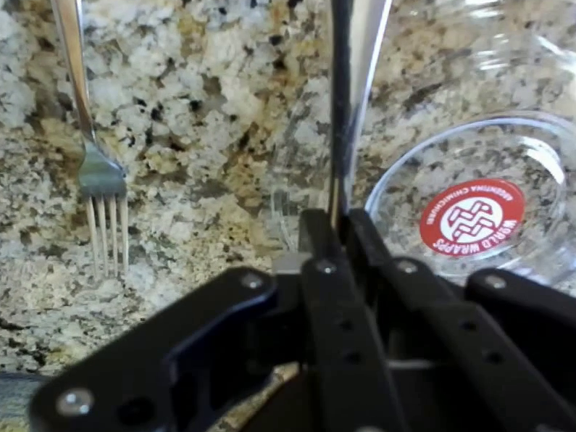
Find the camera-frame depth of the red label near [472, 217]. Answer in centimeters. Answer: The red label near [472, 217] sits about 28.0 centimeters away.
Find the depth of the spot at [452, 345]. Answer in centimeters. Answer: The spot at [452, 345] sits about 9.5 centimeters away.
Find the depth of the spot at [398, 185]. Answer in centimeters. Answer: The spot at [398, 185] sits about 31.2 centimeters away.
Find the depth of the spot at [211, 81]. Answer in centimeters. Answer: The spot at [211, 81] sits about 25.4 centimeters away.
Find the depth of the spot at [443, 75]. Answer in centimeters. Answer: The spot at [443, 75] sits about 27.1 centimeters away.
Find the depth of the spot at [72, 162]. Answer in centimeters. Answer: The spot at [72, 162] sits about 27.1 centimeters away.
